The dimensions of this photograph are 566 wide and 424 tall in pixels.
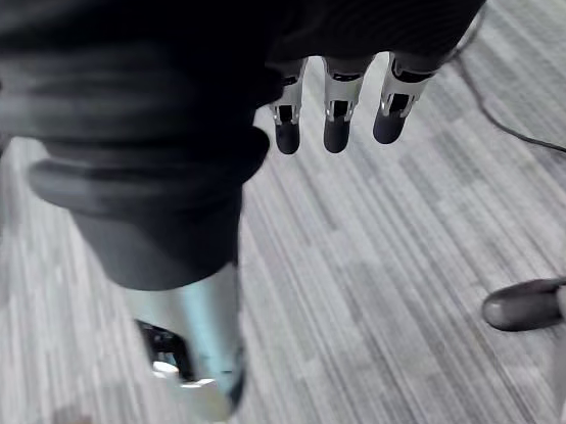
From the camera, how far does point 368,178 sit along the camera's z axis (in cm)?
68.3

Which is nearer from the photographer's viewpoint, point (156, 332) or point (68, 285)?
point (156, 332)

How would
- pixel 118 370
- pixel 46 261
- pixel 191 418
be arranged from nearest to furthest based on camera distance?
pixel 191 418
pixel 118 370
pixel 46 261

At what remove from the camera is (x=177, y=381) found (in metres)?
0.085

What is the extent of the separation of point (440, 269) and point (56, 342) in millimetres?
1452

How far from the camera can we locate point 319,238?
2.359 ft

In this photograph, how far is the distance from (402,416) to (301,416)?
0.213m

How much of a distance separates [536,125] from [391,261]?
0.362 m

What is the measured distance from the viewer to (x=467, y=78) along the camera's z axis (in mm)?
634

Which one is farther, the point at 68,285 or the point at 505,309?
the point at 68,285

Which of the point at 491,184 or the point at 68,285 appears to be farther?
the point at 68,285

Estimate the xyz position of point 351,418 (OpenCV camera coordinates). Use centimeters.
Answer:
(13.6, 40.8, 60.7)

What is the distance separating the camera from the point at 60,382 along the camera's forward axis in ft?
3.971

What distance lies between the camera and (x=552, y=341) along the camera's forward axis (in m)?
0.475

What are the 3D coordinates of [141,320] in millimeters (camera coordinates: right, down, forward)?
(-28, 22, 63)

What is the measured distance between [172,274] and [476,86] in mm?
754

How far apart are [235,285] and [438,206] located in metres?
0.624

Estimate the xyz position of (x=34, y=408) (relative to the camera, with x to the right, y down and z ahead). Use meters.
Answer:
(-1.041, 0.823, 1.299)

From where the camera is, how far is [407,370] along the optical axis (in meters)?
0.573

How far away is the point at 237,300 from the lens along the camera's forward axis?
0.238 feet

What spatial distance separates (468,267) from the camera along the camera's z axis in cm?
56.3

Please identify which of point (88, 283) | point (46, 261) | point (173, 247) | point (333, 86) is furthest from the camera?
point (46, 261)

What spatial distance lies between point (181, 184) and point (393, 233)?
24.87 inches
